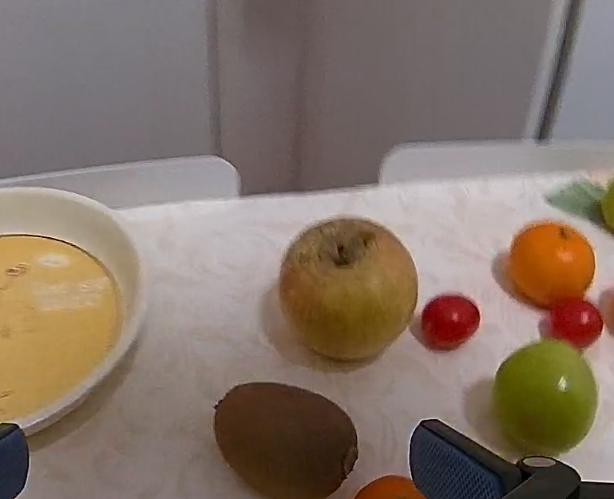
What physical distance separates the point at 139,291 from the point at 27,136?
1.107 metres

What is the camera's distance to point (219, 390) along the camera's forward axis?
294 millimetres

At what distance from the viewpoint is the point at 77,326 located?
12.23 inches

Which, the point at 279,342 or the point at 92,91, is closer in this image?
the point at 279,342

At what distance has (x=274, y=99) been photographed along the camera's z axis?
134.3cm

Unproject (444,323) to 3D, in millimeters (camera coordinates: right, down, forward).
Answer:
(76, 39, 319)

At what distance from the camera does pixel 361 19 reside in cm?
91.6

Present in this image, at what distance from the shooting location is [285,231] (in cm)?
39.9

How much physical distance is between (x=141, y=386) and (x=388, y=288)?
0.134 meters

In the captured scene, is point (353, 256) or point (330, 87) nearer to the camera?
point (353, 256)

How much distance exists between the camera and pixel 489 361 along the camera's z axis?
0.325 meters

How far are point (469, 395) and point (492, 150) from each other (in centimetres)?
21.6

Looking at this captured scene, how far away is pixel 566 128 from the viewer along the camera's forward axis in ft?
1.806

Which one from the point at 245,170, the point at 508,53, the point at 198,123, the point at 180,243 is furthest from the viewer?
the point at 245,170

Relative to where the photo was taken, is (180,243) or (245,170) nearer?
(180,243)

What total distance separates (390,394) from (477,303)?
3.76 inches

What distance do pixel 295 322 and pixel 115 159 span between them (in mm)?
1150

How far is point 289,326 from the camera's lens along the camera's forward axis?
0.333m

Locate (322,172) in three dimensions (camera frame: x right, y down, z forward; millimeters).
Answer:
(34, -162, 1264)

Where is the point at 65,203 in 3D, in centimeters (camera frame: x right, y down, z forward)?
(-15.1, -3.1, 35.5)

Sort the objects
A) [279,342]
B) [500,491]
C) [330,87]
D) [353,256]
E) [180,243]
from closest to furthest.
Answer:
[500,491], [353,256], [279,342], [180,243], [330,87]

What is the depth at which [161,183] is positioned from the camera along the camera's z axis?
39.3cm

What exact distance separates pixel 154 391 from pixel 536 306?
0.789 ft
